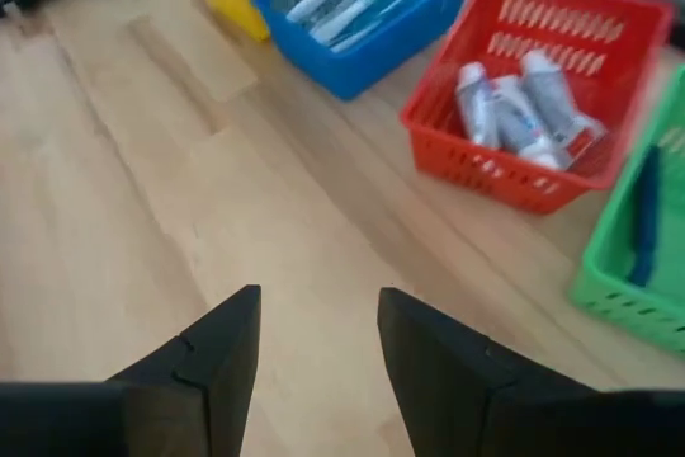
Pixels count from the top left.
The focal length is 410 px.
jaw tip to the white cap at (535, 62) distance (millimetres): 284
